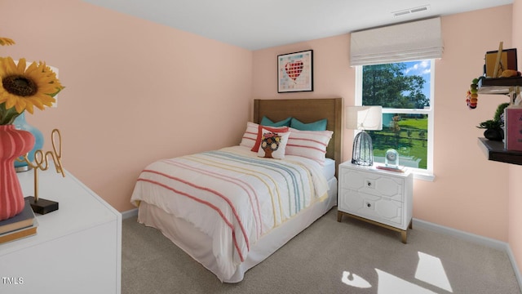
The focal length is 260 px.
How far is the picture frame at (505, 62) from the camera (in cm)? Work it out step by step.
Edges: (484, 62), (517, 62)
Physical size ~ 16.7 cm
Size in pixels = 517 - 484 = 33 px
Distance from the camera = focal length * physical size / size in pixels = 260 * 16.7 / 33 = 131.6 cm
